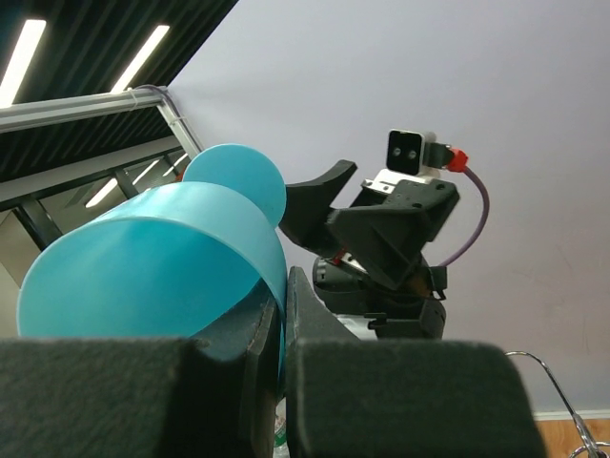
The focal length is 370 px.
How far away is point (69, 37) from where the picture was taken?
2.299 metres

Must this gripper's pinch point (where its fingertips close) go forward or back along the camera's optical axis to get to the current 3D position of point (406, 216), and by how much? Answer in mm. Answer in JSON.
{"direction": "forward", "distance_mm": 130}

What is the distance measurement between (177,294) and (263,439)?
115 millimetres

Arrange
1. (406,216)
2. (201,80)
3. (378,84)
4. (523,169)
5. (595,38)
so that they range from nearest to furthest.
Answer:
(406,216) → (595,38) → (523,169) → (378,84) → (201,80)

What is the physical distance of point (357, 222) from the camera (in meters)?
0.253

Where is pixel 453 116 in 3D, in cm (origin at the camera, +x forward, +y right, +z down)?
(59.4, 24.3, -17.6)

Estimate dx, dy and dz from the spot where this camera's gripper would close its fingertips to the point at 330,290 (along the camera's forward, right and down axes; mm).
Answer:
(269, 38, 52)

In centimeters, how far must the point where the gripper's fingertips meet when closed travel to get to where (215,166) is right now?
12.2

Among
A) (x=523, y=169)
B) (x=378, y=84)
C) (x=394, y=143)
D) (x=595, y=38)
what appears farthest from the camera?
(x=378, y=84)

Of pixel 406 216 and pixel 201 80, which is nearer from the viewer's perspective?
pixel 406 216

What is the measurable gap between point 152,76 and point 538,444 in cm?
385.6

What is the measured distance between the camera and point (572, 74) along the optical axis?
1.648ft

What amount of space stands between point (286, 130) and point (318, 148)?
7.9 centimetres

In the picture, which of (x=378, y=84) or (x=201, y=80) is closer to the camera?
(x=378, y=84)

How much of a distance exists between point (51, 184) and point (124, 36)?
2.038 m

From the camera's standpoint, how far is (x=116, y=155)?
4.392 metres

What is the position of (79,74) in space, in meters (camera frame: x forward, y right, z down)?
(2.688, -1.631, -1.109)

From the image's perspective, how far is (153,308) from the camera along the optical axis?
168 mm

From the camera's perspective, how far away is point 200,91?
0.814m

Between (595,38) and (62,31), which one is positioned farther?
(62,31)

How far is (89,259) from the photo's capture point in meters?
0.144

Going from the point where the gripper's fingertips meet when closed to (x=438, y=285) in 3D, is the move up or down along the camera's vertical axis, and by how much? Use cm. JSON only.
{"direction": "down", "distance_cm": 4.5}

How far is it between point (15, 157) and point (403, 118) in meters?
3.897

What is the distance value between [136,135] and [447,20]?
4546mm

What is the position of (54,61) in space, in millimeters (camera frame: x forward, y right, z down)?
(2416, -1630, -1086)

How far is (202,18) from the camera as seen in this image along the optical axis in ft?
9.772

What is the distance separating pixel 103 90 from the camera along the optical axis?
3070 millimetres
